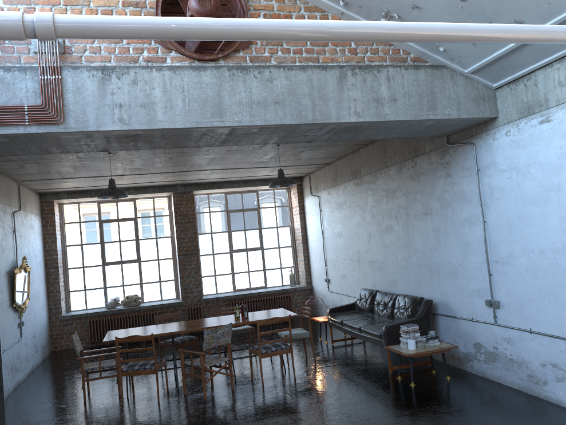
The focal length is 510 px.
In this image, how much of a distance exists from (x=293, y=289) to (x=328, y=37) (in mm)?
12008

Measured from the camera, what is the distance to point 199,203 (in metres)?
14.4

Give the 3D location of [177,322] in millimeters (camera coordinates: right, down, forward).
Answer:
(-1850, 1935, 8912)

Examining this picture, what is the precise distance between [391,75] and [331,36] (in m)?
3.88

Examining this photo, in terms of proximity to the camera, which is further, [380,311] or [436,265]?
[380,311]

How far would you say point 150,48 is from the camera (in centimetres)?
541

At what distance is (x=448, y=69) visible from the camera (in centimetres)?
621

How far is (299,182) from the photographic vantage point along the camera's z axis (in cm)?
1429

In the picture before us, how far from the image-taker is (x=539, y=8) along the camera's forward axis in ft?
15.7

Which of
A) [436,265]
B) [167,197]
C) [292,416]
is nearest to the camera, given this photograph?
[292,416]

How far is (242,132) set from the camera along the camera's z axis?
5.83 metres

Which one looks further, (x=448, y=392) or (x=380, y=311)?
(x=380, y=311)

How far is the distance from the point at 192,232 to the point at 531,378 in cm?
926

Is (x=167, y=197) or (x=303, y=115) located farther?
(x=167, y=197)

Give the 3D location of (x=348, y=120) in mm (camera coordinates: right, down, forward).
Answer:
(754, -1052, 5815)

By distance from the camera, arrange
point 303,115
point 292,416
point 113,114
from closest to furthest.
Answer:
point 113,114 → point 303,115 → point 292,416

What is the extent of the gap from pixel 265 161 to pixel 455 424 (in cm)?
685

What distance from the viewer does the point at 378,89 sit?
19.5ft

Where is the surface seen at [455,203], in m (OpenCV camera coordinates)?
(2.50, -0.13, 7.37)

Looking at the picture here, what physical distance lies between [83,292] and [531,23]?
39.7 feet

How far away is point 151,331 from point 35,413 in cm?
196

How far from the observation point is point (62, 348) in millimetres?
12484

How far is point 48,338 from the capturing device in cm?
1220
